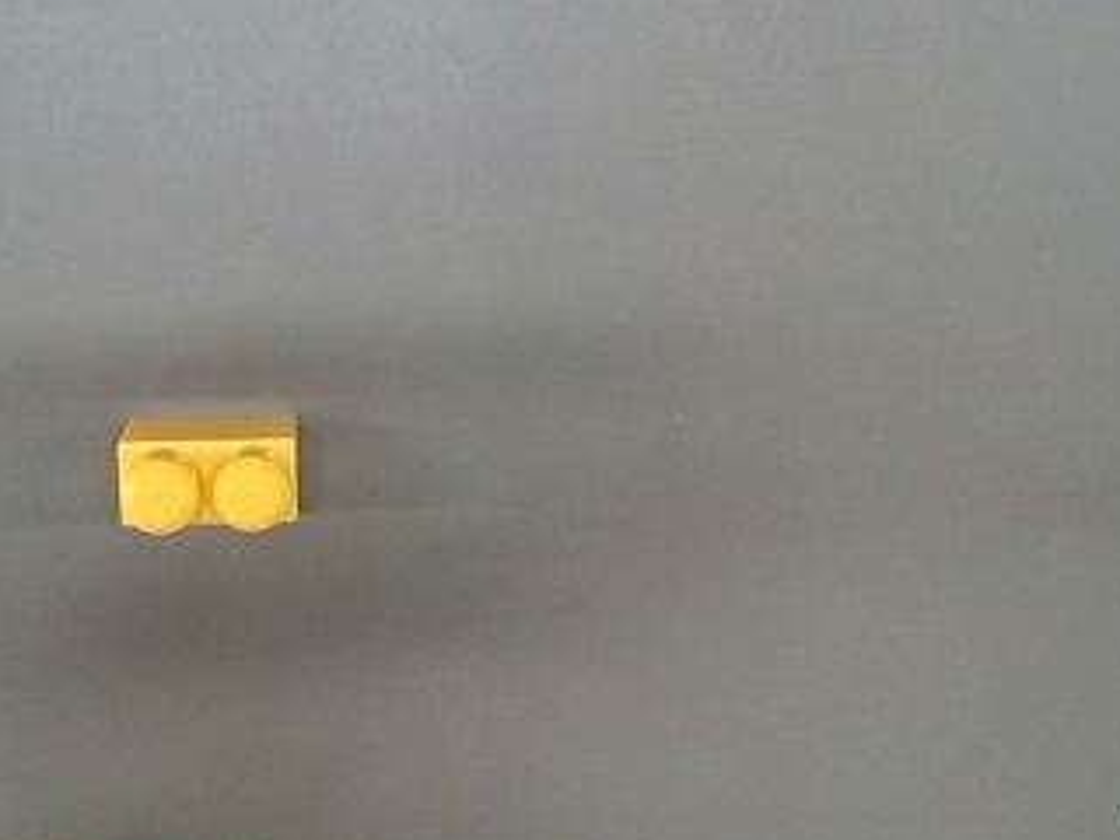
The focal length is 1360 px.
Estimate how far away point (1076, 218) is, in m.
0.526
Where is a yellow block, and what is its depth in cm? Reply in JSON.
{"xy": [187, 470], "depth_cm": 46.7}
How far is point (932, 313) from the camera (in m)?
0.529
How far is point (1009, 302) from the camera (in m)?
0.530
